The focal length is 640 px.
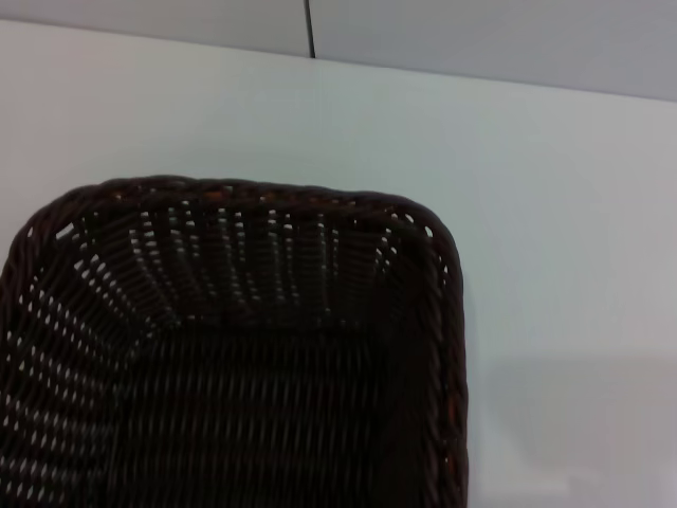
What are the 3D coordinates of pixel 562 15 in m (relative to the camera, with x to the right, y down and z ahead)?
(0.132, -0.147, 0.396)

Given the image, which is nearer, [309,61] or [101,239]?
[101,239]

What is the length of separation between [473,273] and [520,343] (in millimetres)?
52

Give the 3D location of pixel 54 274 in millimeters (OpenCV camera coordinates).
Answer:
(-139, 9, 309)

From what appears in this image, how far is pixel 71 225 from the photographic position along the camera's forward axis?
1.020 ft

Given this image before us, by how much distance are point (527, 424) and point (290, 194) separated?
7.03 inches

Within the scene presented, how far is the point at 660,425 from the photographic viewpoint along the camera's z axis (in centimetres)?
34.4

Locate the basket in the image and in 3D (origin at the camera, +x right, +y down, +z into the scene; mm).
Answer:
(243, 349), at (-59, 54, 368)

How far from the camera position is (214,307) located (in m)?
0.364

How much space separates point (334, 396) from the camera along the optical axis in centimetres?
35.4

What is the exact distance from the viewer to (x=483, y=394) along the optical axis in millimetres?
356

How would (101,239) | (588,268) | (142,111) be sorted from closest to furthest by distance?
1. (101,239)
2. (588,268)
3. (142,111)

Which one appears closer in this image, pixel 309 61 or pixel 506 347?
pixel 506 347

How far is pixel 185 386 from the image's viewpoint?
359 mm

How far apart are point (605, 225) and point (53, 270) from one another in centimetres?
32.0

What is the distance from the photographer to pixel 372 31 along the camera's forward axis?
17.50 inches

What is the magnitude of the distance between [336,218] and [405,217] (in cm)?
3.2

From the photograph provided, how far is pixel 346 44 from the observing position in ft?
1.523
